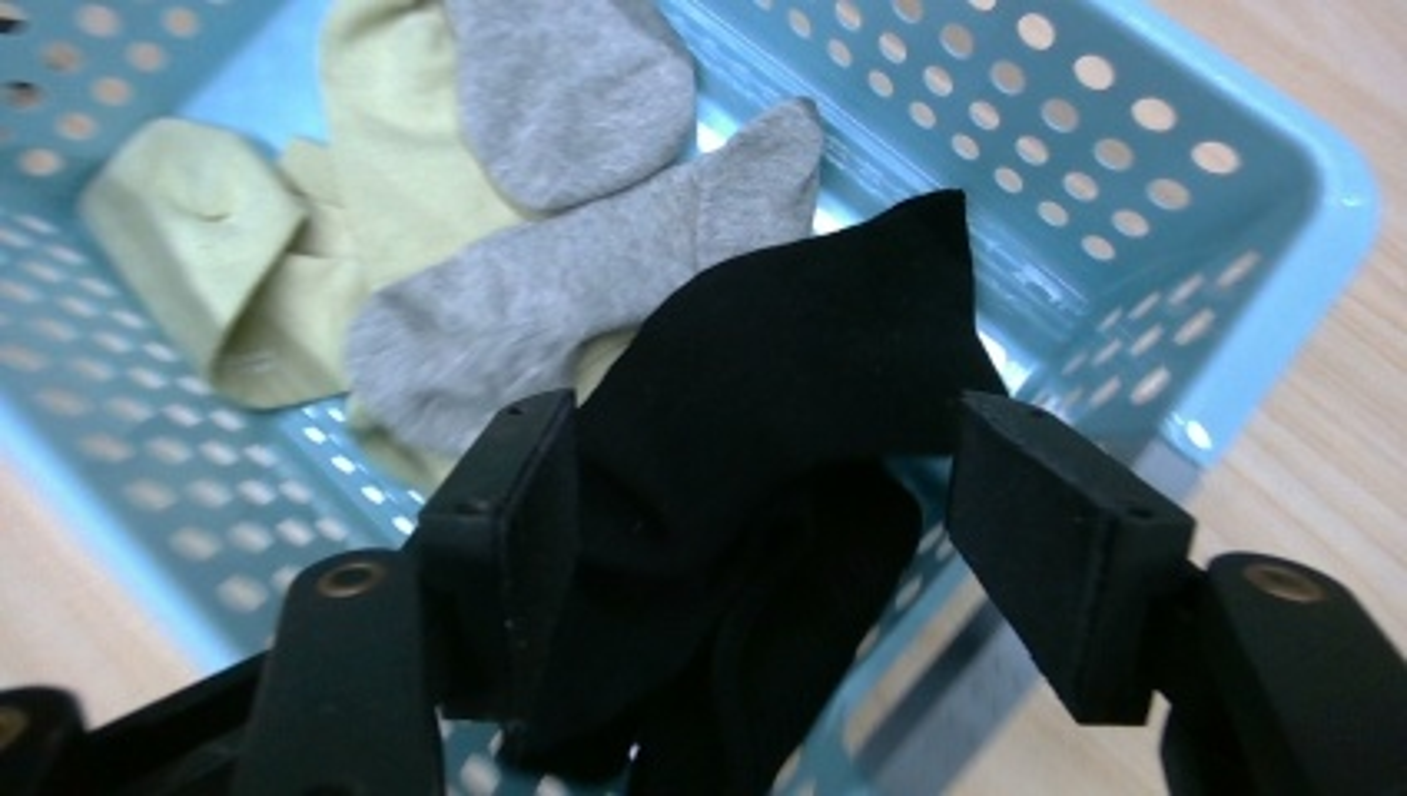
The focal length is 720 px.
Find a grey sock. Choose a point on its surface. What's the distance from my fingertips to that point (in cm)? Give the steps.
Where the fingertips would meet: pixel (759, 439), depth ≈ 11.2 cm
Grey sock: pixel (466, 339), depth ≈ 19.3 cm
Forward = object depth - fingertip depth = 19.3 - 11.2 = 8.1 cm
Right of the fingertips ≈ -7.2 cm
Down from the fingertips ≈ -2.2 cm
Straight-line distance = √(forward² + right² + down²) = √(8.1² + (-7.2)² + (-2.2)²) = 11.1 cm
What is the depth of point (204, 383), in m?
0.205
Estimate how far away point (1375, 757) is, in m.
0.048
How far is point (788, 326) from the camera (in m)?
0.185
